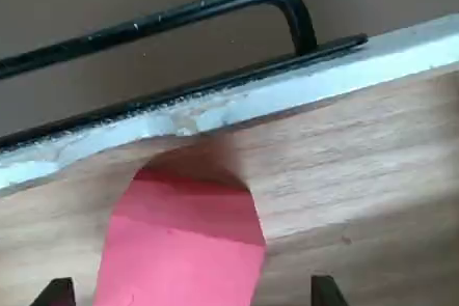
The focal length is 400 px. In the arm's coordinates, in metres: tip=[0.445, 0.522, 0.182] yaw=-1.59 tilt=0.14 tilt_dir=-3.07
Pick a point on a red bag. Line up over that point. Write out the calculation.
Red bag: pixel (178, 285)
Spot straight below the gripper: (196, 278)
Gap right in the image ~ -0.006 m
Gap up in the image ~ 0.002 m
Image right, in the arm's axes = (cos(yaw), sin(yaw)) = (cos(-1.59), sin(-1.59)) = (-0.019, -1.000)
Image up, in the arm's axes = (-sin(yaw), cos(yaw)) = (1.000, -0.019)
Move = gap right * image right + gap up * image up = -0.006 * (-0.019, -1.000) + 0.002 * (1.000, -0.019) = (0.002, 0.006) m
Goal = tip + move = (0.445, 0.522) + (0.002, 0.006) = (0.447, 0.528) m
Distance to move = sqrt(0.002**2 + 0.006**2) = 0.006 m
Already lined up (within 0.02 m)? 0.006 < 0.02, so yes
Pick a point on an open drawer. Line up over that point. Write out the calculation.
Open drawer: pixel (373, 157)
Spot straight below the gripper: (196, 278)
Gap right in the image ~ 0.089 m
Gap up in the image ~ 0.030 m
Image right, in the arm's axes = (cos(yaw), sin(yaw)) = (cos(-1.59), sin(-1.59)) = (-0.019, -1.000)
Image up, in the arm's axes = (-sin(yaw), cos(yaw)) = (1.000, -0.019)
Move = gap right * image right + gap up * image up = 0.089 * (-0.019, -1.000) + 0.030 * (1.000, -0.019) = (0.028, -0.090) m
Goal = tip + move = (0.445, 0.522) + (0.028, -0.090) = (0.473, 0.432) m
Distance to move = sqrt(0.028**2 + (-0.090)**2) = 0.094 m
Already lined up (within 0.02 m)? 0.094 >= 0.02, so no
